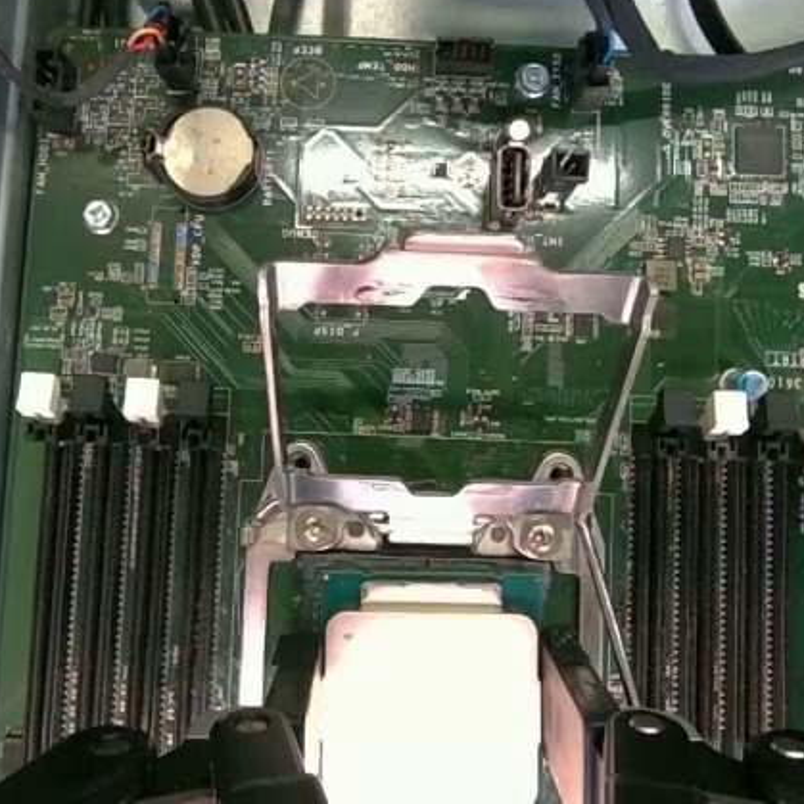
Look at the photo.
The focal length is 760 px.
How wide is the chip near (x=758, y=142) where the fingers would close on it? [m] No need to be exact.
Best guess: 0.01 m.

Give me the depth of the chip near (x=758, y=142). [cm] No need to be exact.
Approximately 17 cm.

